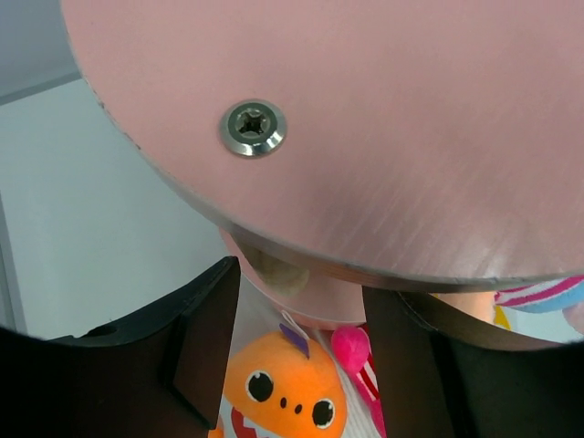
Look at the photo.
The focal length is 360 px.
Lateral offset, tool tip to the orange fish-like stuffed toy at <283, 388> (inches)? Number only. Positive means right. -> -0.5
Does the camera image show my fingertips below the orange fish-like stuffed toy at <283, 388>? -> no
